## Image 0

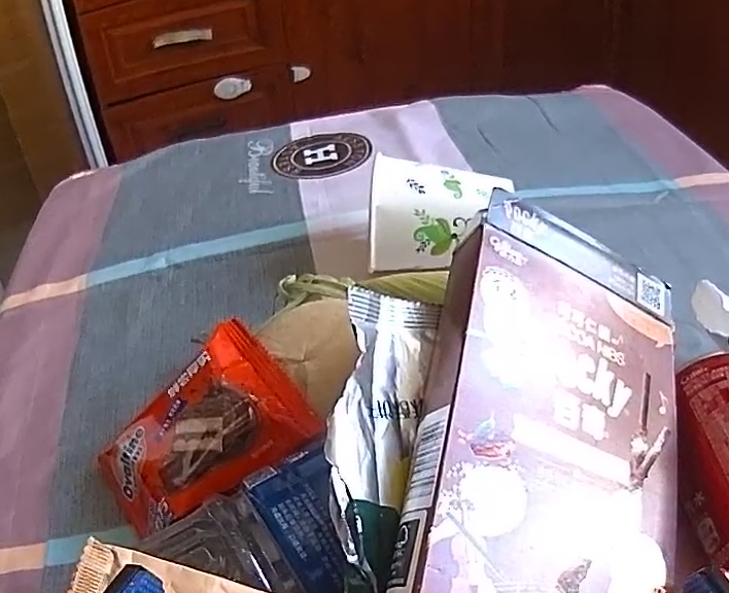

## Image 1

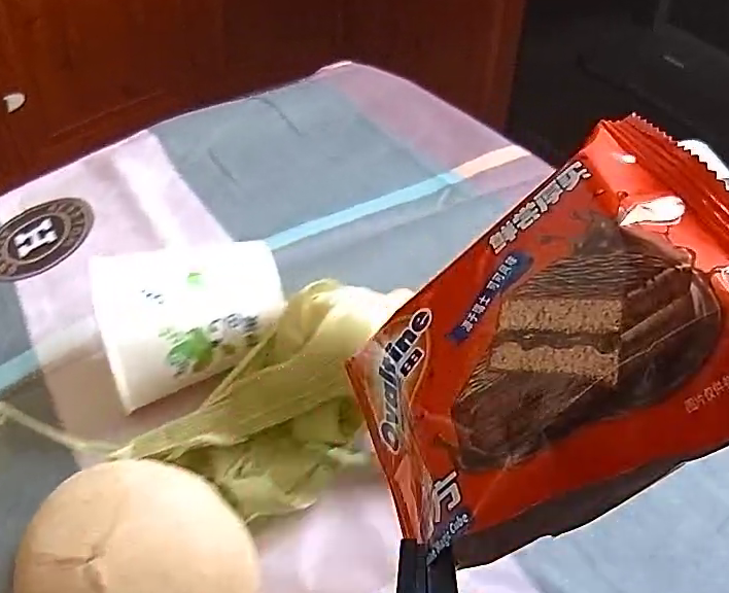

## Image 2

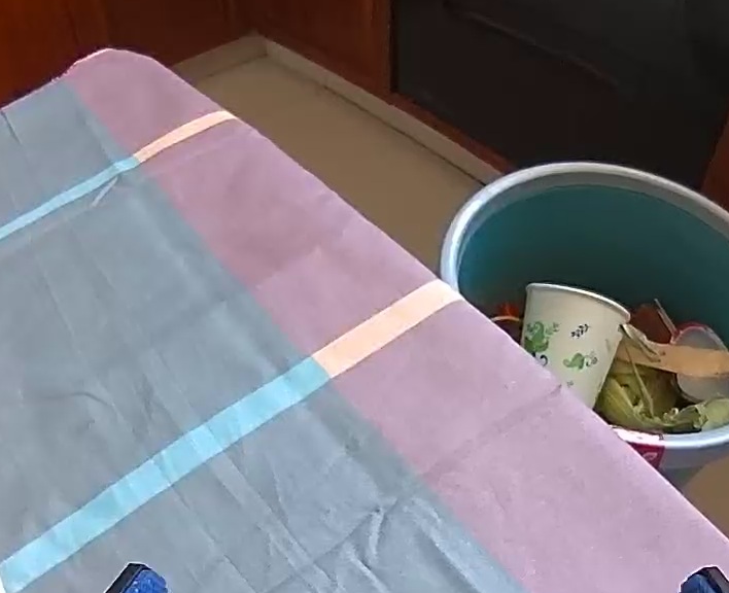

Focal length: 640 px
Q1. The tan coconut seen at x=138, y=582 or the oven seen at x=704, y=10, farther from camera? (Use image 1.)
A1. the oven

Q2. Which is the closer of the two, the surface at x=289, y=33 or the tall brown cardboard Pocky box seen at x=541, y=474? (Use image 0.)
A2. Looks like the tall brown cardboard Pocky box seen at x=541, y=474.

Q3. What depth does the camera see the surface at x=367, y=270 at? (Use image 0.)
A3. The camera is 39.2 centimetres from the surface at x=367, y=270.

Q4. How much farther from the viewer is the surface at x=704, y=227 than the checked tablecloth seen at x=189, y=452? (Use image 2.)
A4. by 17.5 centimetres

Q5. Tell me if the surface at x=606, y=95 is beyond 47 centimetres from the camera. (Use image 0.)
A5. Yes.

